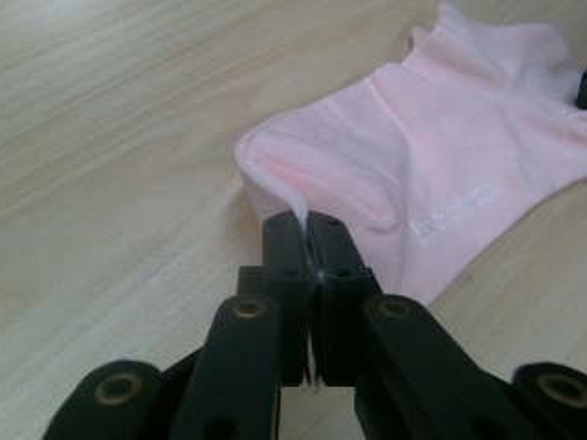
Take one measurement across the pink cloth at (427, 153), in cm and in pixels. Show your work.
True size ≈ 7.9 cm
Edges: (374, 74), (488, 243)
Size in the image = √((488 - 374)² + (243 - 74)²) = 204 px
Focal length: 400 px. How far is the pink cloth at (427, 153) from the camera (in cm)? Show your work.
Depth = focal length · true size / size in the image = 400 · 7.9 / 204 = 15.5 cm
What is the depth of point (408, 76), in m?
0.165
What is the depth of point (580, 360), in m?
0.141
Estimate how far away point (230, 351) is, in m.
0.061
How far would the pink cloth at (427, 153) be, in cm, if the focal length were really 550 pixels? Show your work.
Depth = focal length · true size / size in the image = 550 · 7.9 / 204 = 21.3 cm
